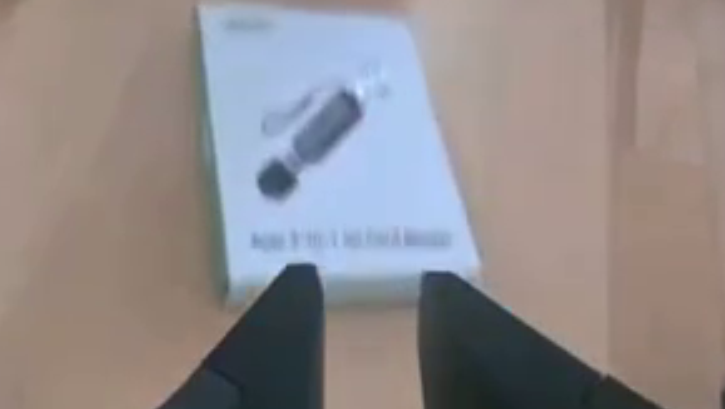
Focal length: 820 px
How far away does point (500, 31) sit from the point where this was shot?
Close to 370 mm.
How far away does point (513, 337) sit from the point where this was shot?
Close to 86 mm.
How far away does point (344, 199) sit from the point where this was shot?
Close to 267 mm.
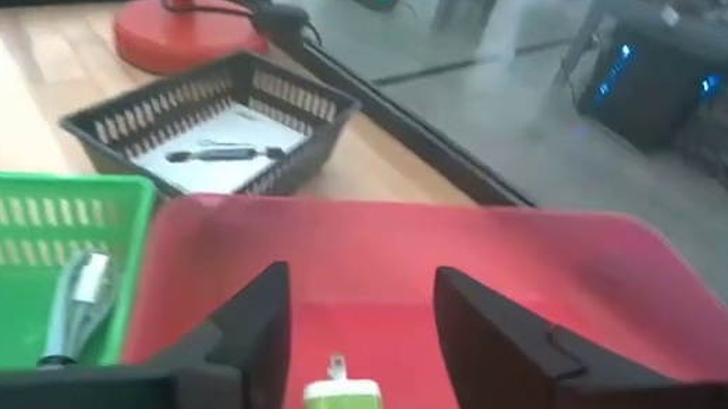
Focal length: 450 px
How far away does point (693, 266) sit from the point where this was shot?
Close to 1781 mm.
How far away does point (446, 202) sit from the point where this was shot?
Close to 343 mm.
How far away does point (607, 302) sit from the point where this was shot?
Close to 267 mm.
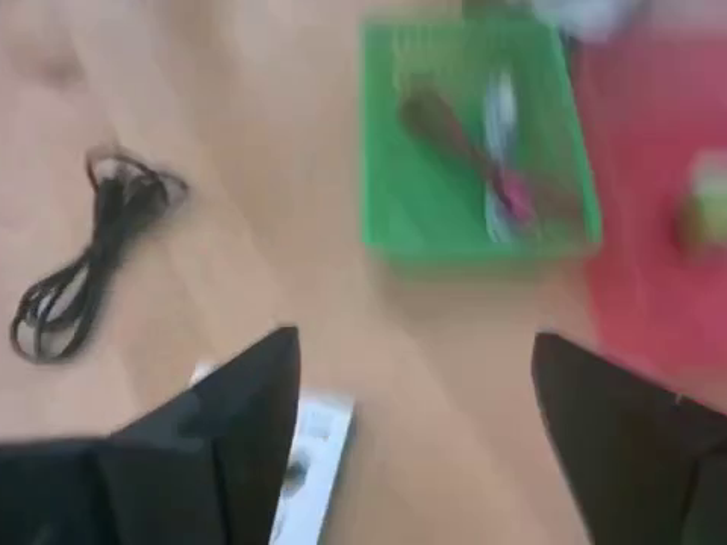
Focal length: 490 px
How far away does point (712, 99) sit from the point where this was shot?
Close to 308 mm.
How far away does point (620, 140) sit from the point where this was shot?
Close to 303 mm.
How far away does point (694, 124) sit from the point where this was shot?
Close to 305 mm.
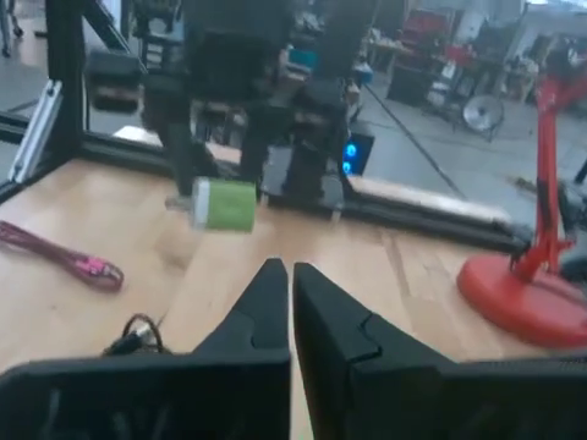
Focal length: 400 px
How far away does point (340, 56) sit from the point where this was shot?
Close to 515 mm.
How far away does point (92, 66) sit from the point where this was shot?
Close to 243 mm.
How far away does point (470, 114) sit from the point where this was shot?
Close to 4142 mm.
